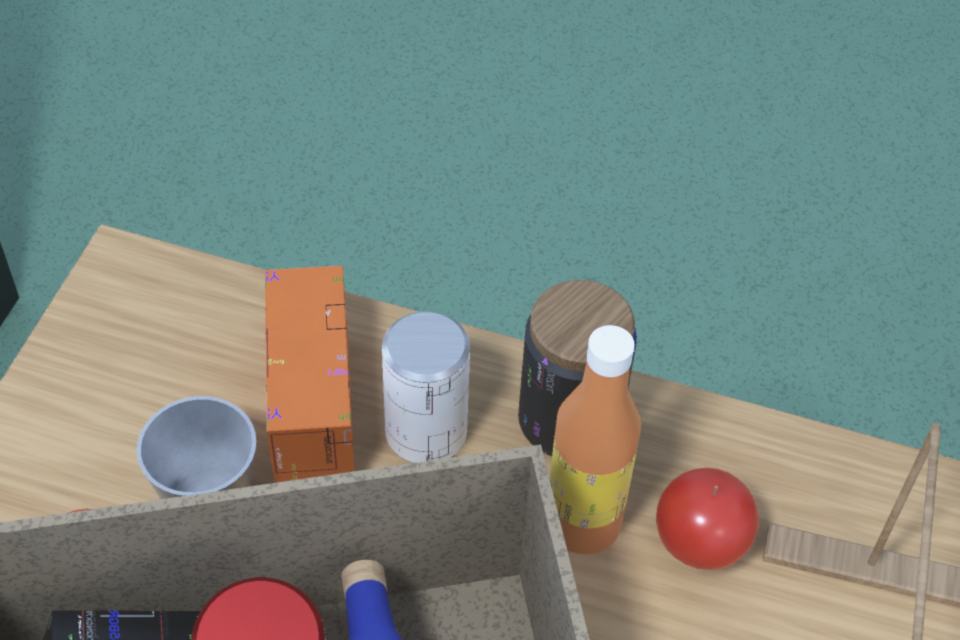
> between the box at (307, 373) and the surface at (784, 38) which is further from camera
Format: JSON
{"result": "surface at (784, 38)"}
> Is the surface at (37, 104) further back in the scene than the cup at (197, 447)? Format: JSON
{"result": true}
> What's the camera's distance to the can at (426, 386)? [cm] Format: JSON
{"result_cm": 113.0}
